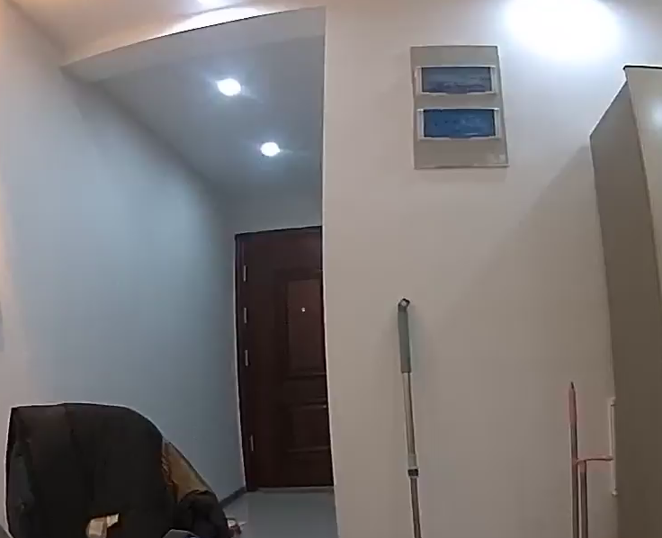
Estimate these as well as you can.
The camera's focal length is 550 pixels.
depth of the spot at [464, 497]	1.6 m
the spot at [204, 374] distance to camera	3.9 m
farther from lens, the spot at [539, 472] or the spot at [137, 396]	the spot at [137, 396]
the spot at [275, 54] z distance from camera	2.5 m
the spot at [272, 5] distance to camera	2.1 m
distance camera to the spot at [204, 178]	4.1 m
